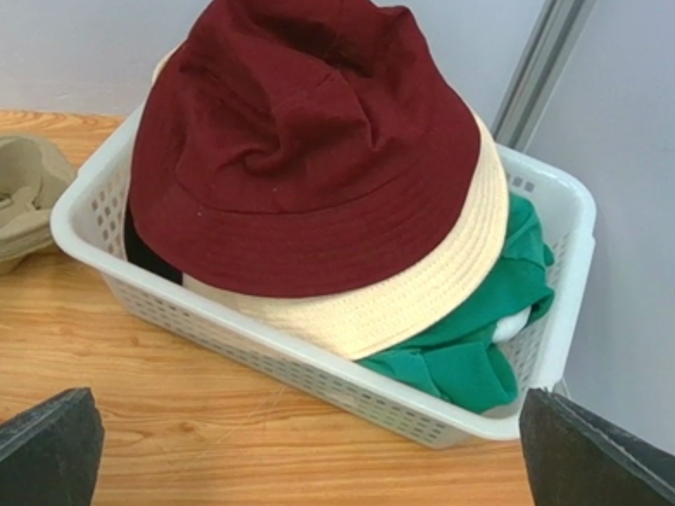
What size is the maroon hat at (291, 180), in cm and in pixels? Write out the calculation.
Actual span ≈ 19.1 cm
Opposite edges: (238, 293), (374, 6)
Span in pixels = √((374 − 238)² + (293 − 6)²) = 318 px
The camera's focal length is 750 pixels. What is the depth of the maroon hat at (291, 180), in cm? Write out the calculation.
Depth = focal length × actual span / span in pixels = 750 × 19.1 / 318 = 45.0 cm
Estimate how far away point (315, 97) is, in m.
0.410
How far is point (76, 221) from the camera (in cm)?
50.0
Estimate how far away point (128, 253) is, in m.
0.551
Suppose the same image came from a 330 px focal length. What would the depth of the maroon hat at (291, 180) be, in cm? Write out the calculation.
Depth = focal length × actual span / span in pixels = 330 × 19.1 / 318 = 19.8 cm
